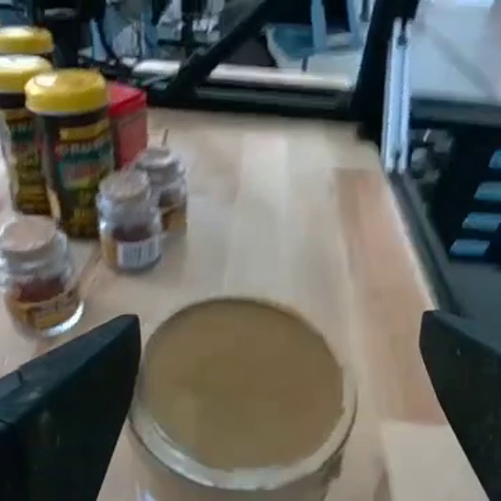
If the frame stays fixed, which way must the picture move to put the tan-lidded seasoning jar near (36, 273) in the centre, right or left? right
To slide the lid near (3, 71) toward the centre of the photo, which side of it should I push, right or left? left
